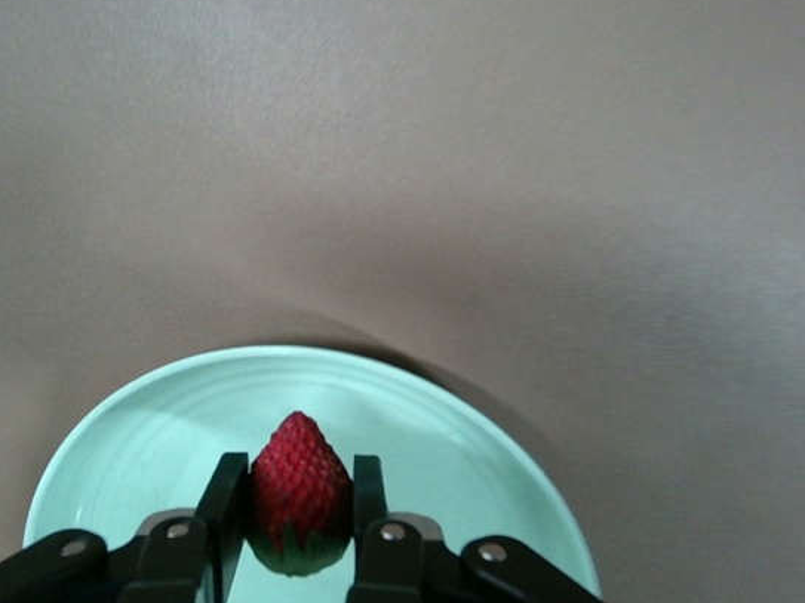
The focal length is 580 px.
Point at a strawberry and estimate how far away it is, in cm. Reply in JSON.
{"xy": [300, 488], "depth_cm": 14.4}
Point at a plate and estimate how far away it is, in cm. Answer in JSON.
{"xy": [138, 433], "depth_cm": 20.4}
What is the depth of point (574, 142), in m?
0.18
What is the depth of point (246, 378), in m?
0.19
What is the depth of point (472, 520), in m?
0.20
